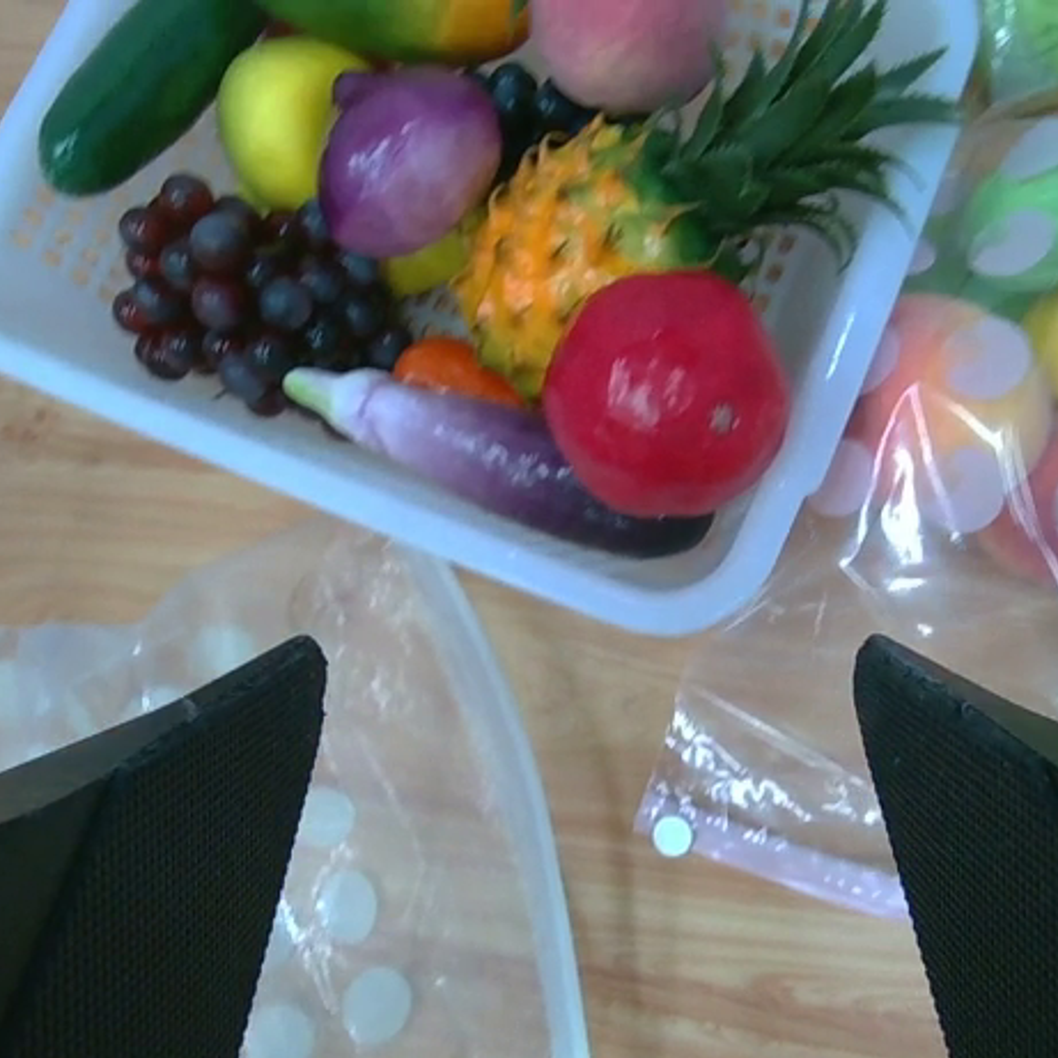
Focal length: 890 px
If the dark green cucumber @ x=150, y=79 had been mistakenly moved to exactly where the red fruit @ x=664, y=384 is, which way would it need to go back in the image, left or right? left
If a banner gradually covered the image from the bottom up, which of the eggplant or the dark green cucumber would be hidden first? the eggplant
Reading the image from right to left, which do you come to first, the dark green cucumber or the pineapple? the pineapple
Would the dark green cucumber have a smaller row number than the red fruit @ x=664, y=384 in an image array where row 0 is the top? yes
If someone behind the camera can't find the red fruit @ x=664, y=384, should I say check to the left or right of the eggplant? right
